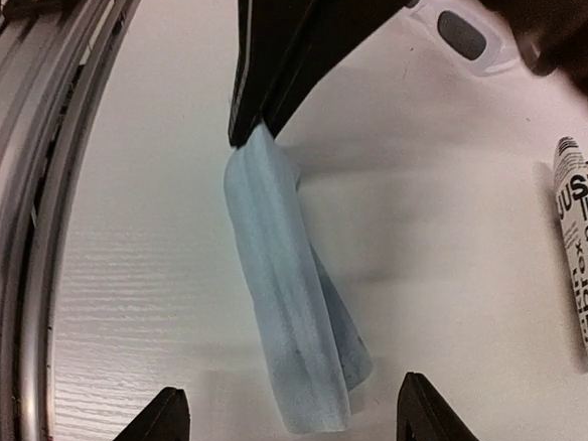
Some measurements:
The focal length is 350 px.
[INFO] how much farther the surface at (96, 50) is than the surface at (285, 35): 11 cm.
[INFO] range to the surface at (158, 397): 8 cm.
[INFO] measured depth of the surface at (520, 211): 20 cm.
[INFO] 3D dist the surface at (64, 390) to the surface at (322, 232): 14 cm.
